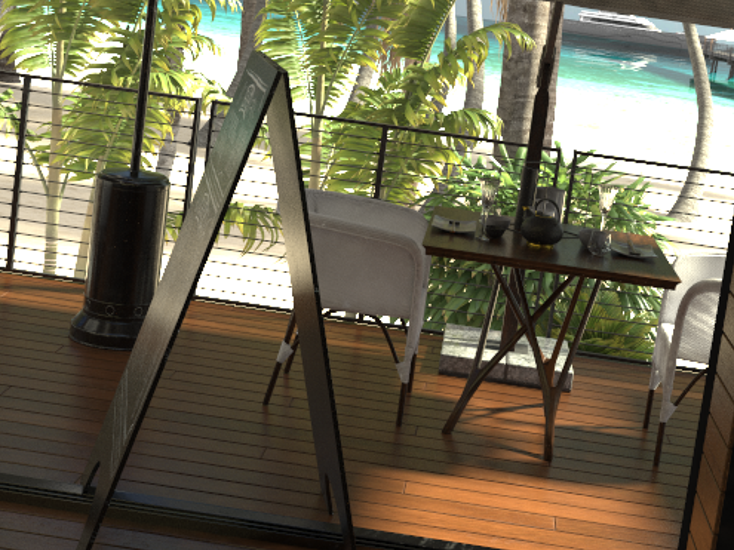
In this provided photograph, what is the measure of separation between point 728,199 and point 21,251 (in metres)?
19.3

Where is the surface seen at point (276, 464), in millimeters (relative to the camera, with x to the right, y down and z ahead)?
(-303, 635, 4524)

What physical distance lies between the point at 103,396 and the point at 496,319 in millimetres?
6176

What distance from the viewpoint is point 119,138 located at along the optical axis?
11.0m

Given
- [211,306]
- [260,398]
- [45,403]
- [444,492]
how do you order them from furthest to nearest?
[211,306], [260,398], [45,403], [444,492]

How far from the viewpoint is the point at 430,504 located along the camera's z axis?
4.34 metres

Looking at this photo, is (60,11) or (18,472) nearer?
(18,472)

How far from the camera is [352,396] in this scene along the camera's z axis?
5349 mm

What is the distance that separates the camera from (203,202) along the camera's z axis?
3.74 m

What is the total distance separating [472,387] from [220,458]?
1.08 metres

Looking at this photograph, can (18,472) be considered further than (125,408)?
Yes

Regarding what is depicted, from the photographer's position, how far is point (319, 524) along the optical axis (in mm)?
4004

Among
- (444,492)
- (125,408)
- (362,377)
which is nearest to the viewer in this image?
(125,408)

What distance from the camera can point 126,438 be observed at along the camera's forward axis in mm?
3468

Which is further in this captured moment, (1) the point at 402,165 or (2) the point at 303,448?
(1) the point at 402,165

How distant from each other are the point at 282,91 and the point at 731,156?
4317 centimetres

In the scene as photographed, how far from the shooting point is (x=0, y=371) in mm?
5126

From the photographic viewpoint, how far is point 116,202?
548 cm

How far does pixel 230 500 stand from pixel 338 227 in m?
1.14

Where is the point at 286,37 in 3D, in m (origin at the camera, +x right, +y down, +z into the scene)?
(-0.79, -2.32, 12.77)

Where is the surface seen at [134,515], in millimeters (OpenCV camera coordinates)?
(-676, 695, 3945)

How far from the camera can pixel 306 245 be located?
11.1 feet

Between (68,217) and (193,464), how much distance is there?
47.5ft
